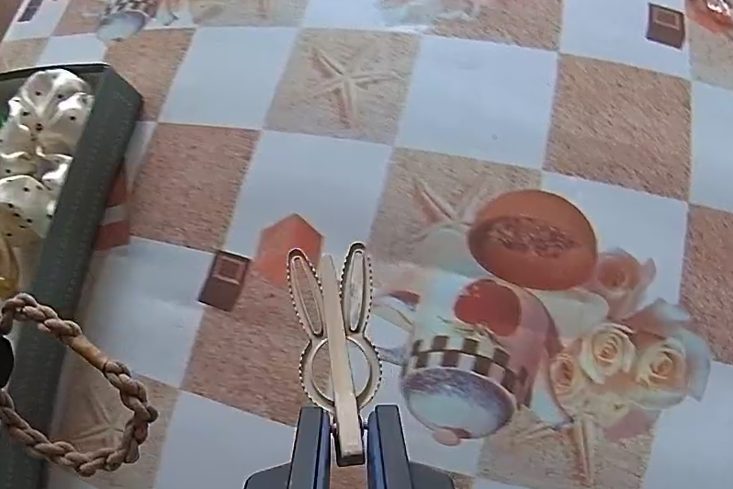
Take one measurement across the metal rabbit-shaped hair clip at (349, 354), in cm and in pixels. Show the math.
Physical size: about 1.7 cm
Opposite edges: (302, 359), (375, 352)
Size in the image = sqrt((375 - 302)^2 + (359 - 352)^2) = 73 px
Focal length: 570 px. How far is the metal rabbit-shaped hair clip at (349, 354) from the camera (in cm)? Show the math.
Distance = focal length * physical size / size in the image = 570 * 1.7 / 73 = 13.3 cm
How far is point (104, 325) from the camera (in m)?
0.264
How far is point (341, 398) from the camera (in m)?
0.126
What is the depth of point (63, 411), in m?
0.259
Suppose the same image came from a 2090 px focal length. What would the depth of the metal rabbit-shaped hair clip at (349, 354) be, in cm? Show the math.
Distance = focal length * physical size / size in the image = 2090 * 1.7 / 73 = 48.7 cm
